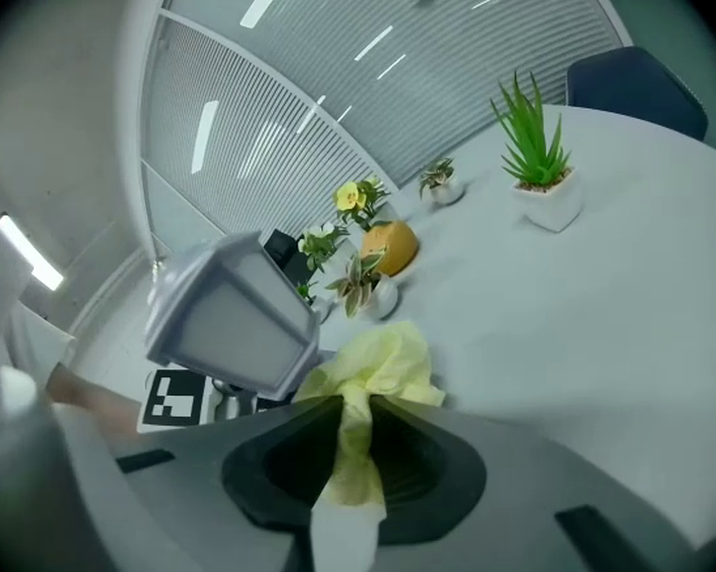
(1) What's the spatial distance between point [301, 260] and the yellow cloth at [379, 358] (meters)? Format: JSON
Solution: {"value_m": 0.961}
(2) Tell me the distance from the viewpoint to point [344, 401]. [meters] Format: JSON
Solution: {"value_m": 0.100}
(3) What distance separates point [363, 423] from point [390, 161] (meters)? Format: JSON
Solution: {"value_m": 0.843}
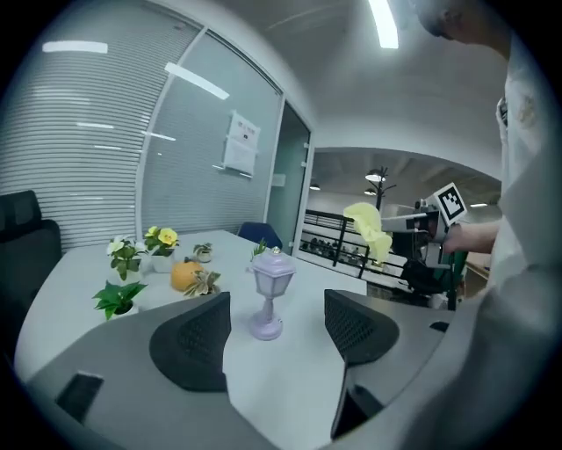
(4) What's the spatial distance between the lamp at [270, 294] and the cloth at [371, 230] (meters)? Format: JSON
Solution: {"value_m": 0.220}
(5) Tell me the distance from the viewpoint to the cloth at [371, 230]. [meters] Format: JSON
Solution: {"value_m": 0.224}
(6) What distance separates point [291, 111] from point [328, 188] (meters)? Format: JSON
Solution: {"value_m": 2.175}
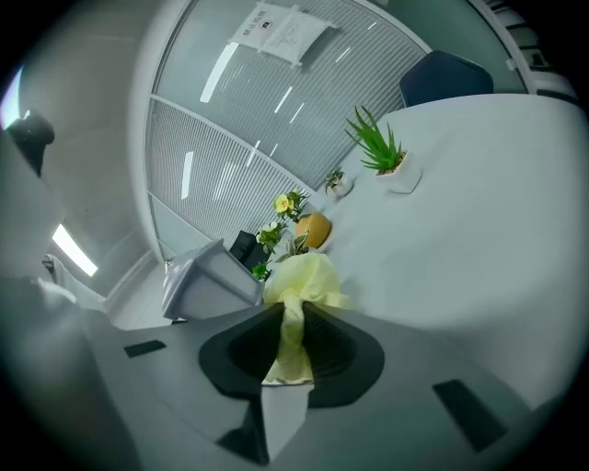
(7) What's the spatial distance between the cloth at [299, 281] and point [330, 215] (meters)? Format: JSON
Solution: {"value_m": 0.309}
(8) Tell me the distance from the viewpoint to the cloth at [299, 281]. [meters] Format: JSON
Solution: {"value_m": 0.119}
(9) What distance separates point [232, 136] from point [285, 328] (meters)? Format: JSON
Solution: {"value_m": 1.017}
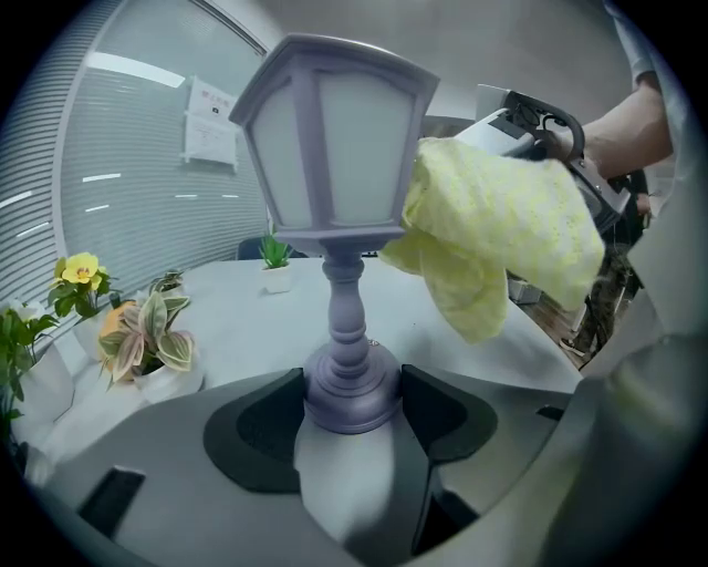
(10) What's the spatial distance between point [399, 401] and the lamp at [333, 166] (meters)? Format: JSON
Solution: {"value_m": 0.123}
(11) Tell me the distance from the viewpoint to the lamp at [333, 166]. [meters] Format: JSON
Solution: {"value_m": 0.042}
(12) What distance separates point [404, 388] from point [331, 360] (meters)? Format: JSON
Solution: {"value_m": 0.046}
